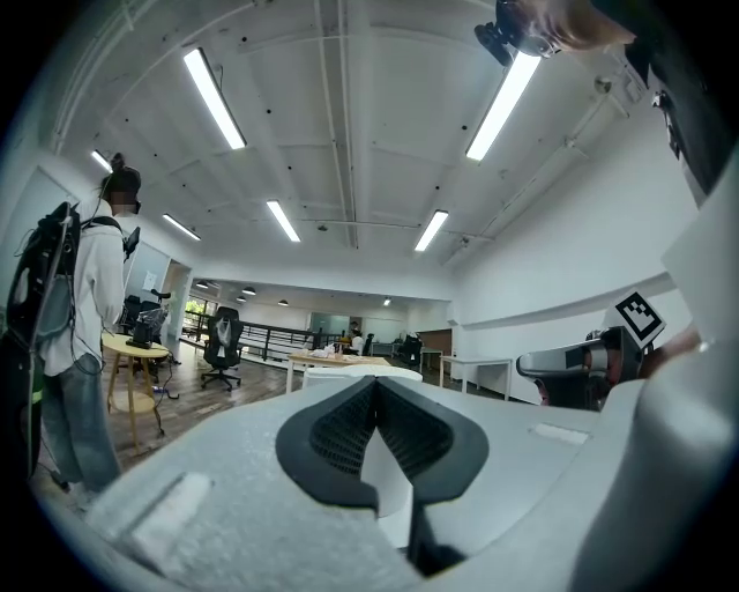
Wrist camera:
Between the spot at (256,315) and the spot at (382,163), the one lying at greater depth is the spot at (256,315).
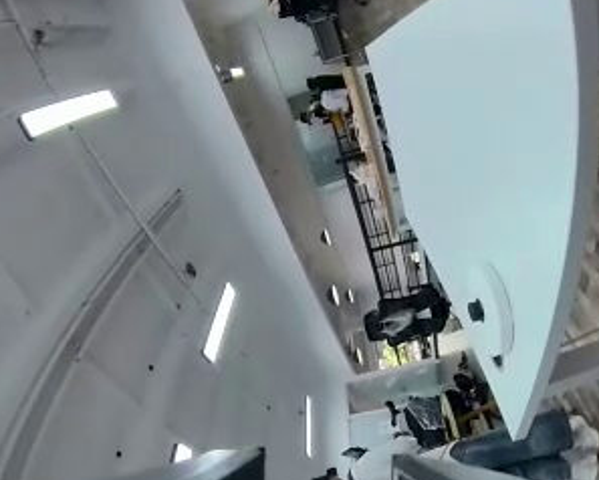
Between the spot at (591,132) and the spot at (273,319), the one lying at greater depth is the spot at (273,319).
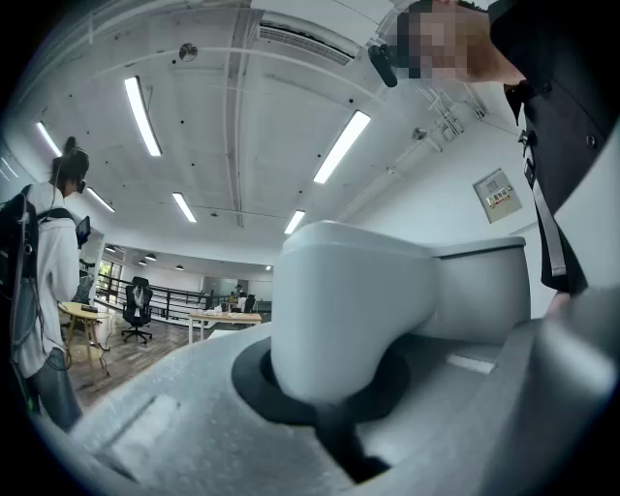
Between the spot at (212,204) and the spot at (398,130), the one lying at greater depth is the spot at (212,204).
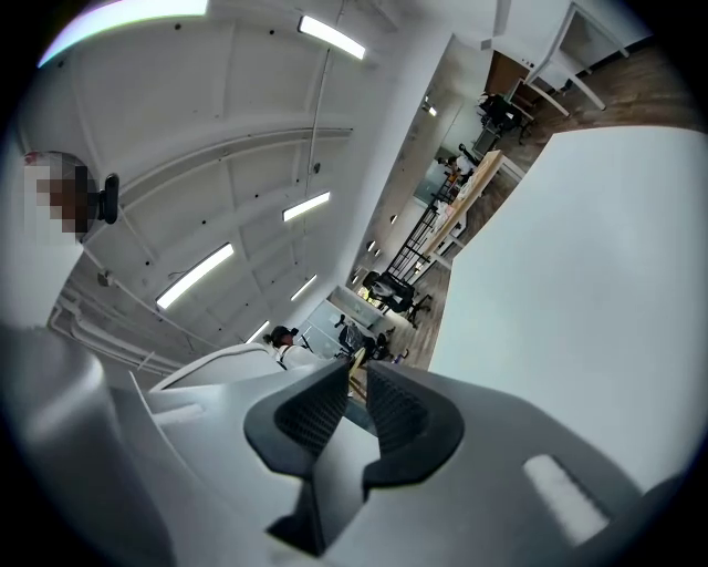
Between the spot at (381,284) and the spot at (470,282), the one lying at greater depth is the spot at (381,284).
